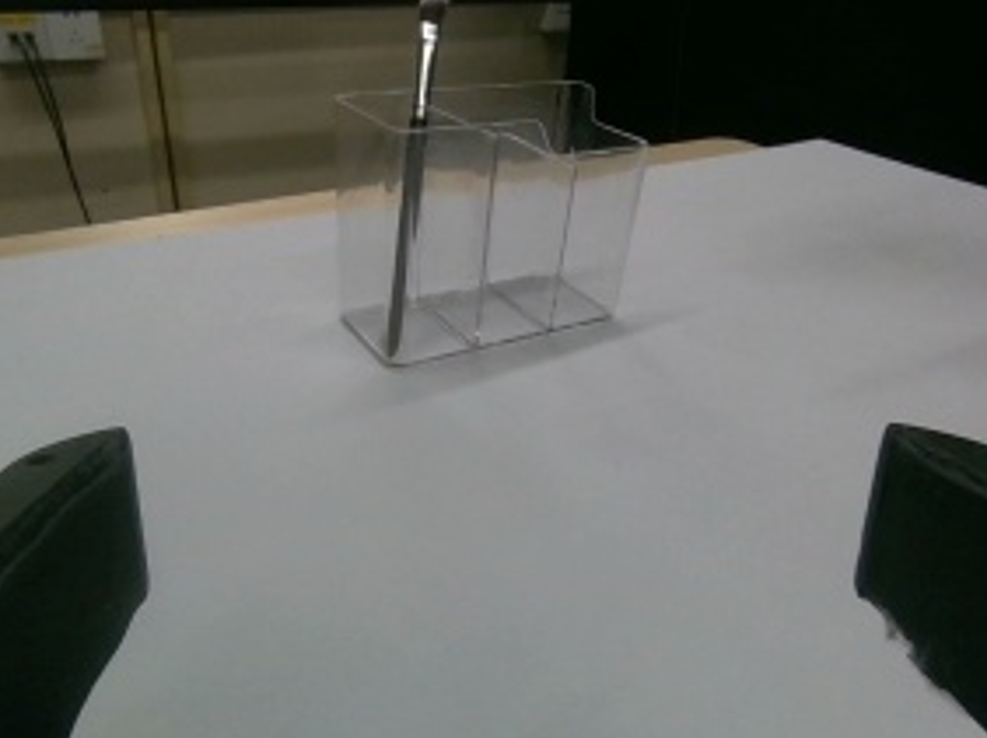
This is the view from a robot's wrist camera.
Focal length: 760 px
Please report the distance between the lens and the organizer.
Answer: The organizer is at a depth of 0.318 m.
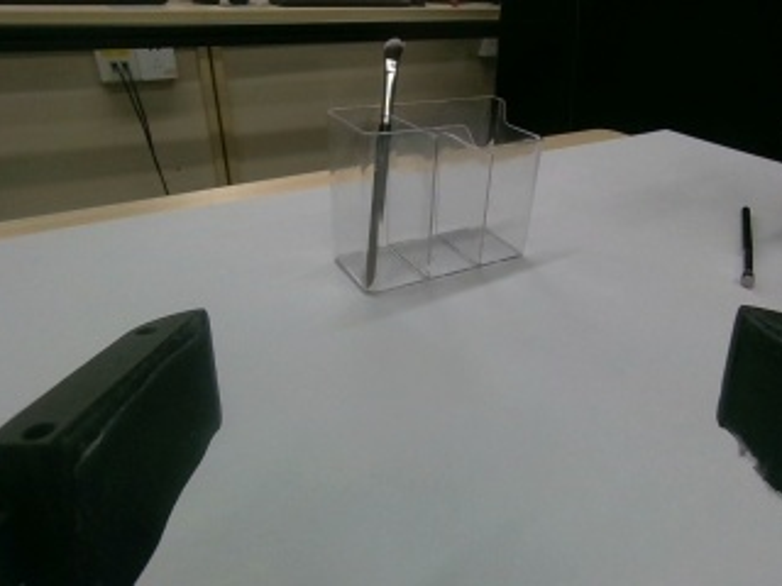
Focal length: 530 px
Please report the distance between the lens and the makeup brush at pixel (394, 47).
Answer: The makeup brush at pixel (394, 47) is at a depth of 0.328 m.
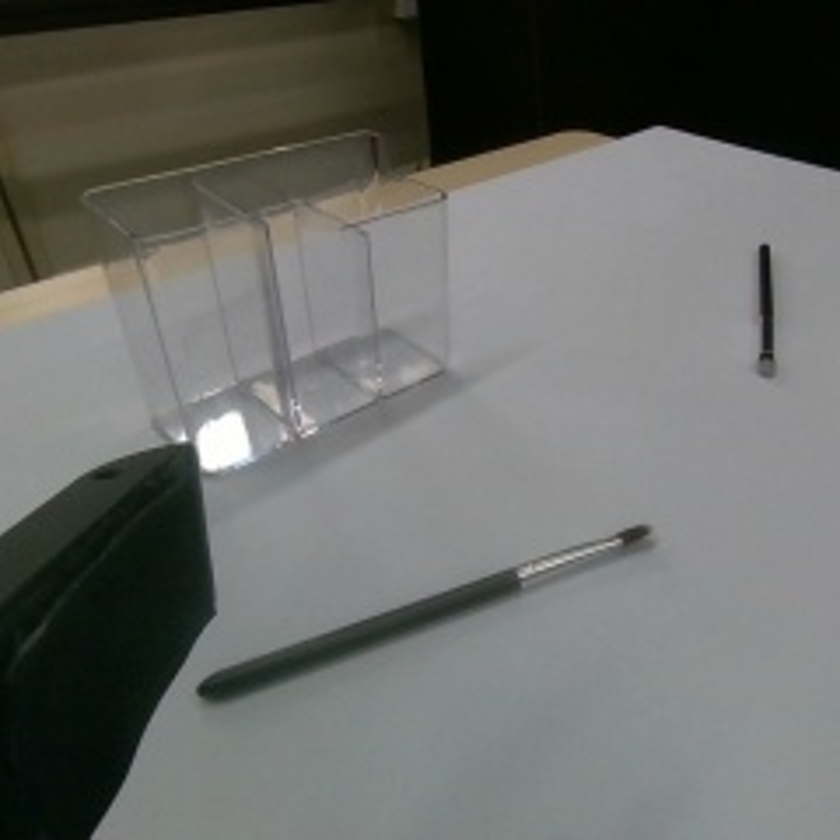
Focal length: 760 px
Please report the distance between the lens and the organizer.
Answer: The organizer is at a depth of 0.270 m.
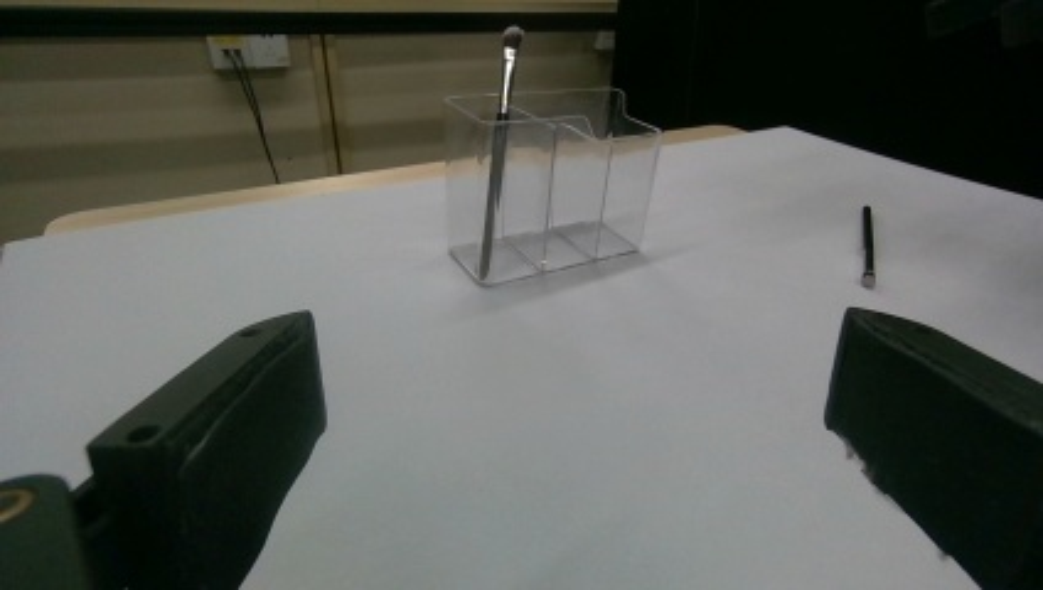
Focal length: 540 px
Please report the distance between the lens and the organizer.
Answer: The organizer is at a depth of 0.326 m.
